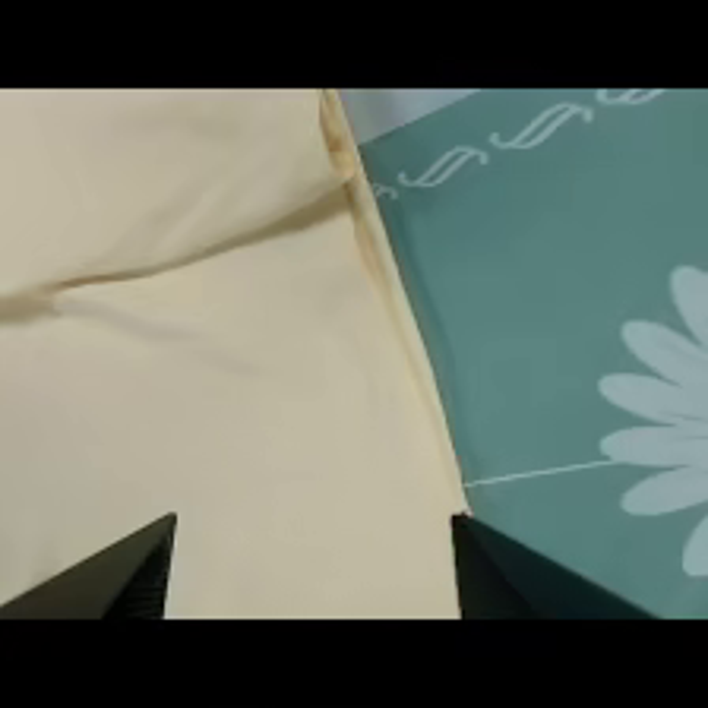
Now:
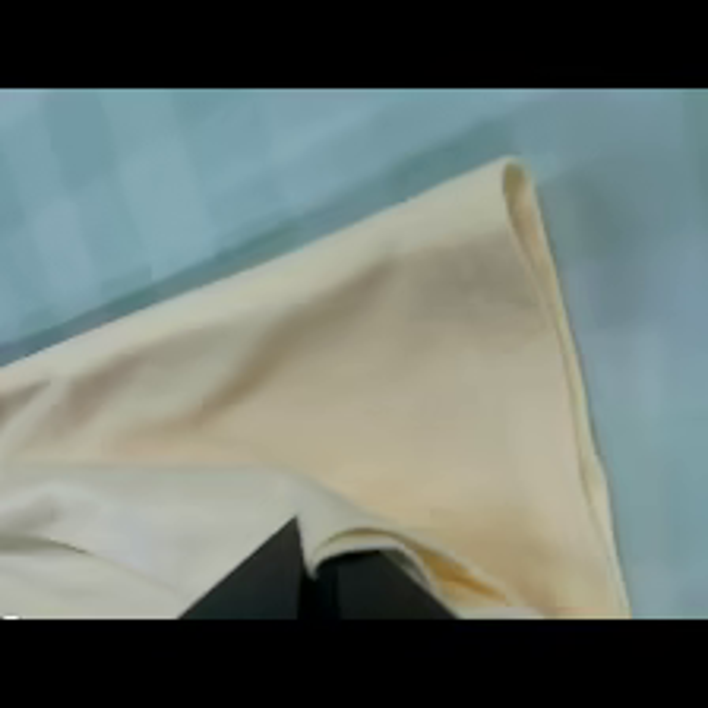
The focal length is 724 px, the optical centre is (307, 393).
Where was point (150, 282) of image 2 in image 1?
out of view
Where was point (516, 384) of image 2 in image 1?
out of view
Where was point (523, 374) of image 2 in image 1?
out of view
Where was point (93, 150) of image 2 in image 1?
out of view
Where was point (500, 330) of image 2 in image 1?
out of view
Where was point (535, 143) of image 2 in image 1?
out of view
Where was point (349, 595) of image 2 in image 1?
on the gripper
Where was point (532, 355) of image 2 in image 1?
out of view
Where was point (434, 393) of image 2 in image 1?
out of view
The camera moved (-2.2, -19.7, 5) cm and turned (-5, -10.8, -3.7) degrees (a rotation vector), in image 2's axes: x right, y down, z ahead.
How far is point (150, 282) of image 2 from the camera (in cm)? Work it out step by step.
Same point in image 1: out of view, so can't triangulate
Depth: about 30.1 cm
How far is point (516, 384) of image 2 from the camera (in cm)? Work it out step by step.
Same point in image 1: out of view, so can't triangulate
Depth: about 20.7 cm
